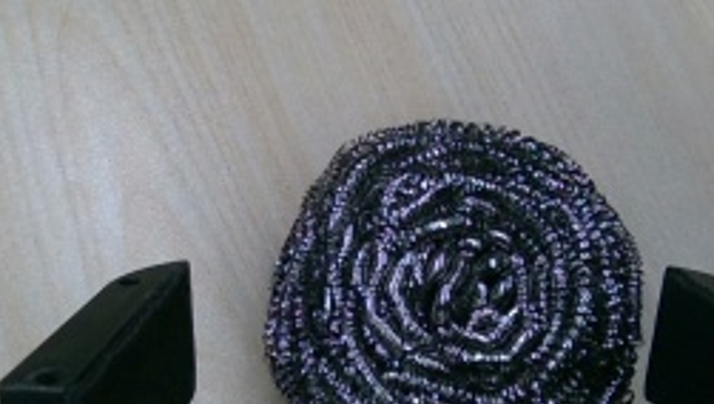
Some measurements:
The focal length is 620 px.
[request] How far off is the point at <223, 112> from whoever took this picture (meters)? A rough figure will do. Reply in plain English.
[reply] From the lens, the point at <223, 112> is about 0.14 m away.
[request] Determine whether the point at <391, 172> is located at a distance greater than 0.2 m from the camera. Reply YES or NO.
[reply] NO.
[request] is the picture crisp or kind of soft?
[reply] it's a bit soft and grainy, with not much fine detail.
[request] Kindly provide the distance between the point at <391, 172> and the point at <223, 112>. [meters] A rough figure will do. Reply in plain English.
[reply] From the point at <391, 172> to the point at <223, 112> it is 0.05 m.
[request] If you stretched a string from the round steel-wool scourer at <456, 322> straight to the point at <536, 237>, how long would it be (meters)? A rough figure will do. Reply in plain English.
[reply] The Euclidean distance from the round steel-wool scourer at <456, 322> to the point at <536, 237> measures 0.02 m.
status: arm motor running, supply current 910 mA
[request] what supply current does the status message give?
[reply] the supply current is 910 mA.
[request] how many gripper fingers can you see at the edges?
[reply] two of them
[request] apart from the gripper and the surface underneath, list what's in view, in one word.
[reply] scourer
